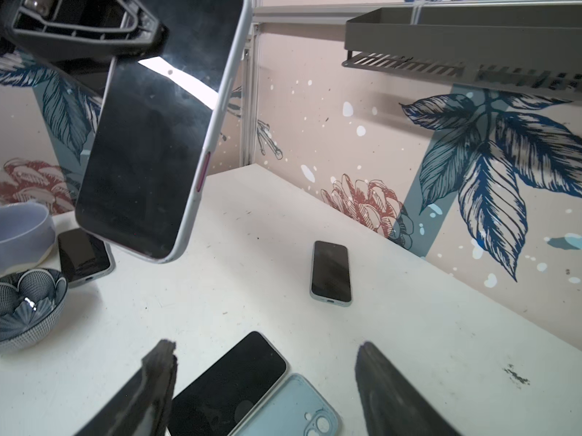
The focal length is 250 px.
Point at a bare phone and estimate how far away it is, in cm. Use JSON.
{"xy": [330, 289], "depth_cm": 43.9}
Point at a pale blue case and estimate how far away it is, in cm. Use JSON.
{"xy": [281, 416], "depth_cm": 28.8}
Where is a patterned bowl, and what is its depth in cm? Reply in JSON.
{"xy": [7, 315], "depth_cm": 33.4}
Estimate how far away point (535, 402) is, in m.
0.328
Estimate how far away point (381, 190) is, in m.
0.599
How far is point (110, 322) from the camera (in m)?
0.363
